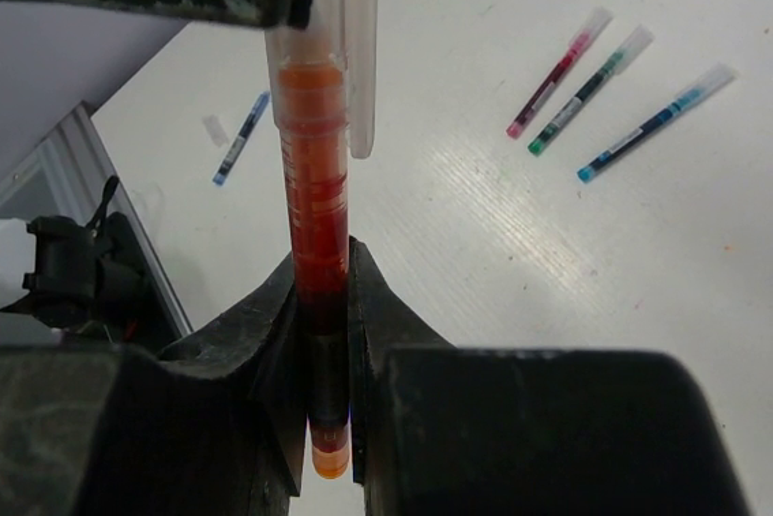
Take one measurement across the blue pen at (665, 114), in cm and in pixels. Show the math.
Physical size ≈ 14.5 cm
Opposite edges: (579, 177), (729, 69)
Apparent size = sqrt((729 - 579)^2 + (177 - 69)^2) = 185 px
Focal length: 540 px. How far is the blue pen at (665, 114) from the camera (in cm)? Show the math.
Distance from the camera = focal length * physical size / apparent size = 540 * 14.5 / 185 = 42.3 cm
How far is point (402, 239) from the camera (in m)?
0.482
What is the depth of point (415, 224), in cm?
48.2
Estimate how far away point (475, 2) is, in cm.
53.6
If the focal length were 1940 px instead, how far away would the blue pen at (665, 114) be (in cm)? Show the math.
Distance from the camera = focal length * physical size / apparent size = 1940 * 14.5 / 185 = 152.1 cm
